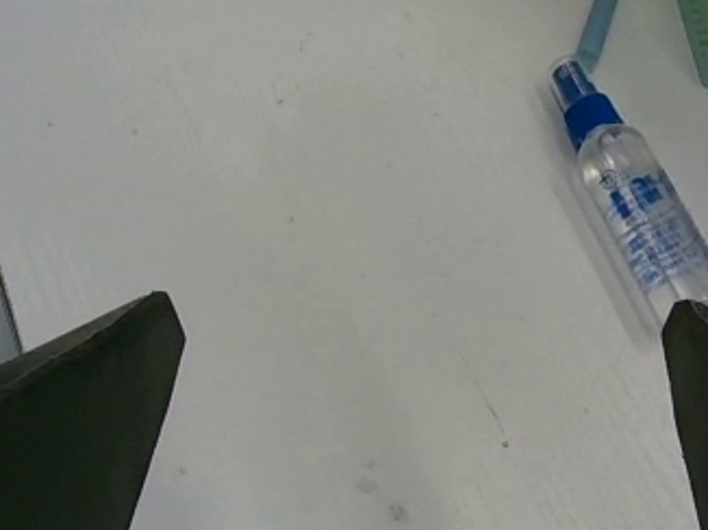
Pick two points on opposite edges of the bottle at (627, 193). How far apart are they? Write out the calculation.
True size: about 3.2 cm
Edges: (597, 211), (663, 173)
Apparent size = sqrt((663 - 597)^2 + (211 - 173)^2) = 76 px
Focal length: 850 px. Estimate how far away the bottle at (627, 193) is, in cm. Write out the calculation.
Distance = focal length * true size / apparent size = 850 * 3.2 / 76 = 35.8 cm
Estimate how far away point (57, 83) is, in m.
0.39
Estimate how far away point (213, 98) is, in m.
0.39
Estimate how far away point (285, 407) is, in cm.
32.9
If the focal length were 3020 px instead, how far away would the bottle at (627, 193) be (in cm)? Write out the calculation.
Distance = focal length * true size / apparent size = 3020 * 3.2 / 76 = 127.2 cm
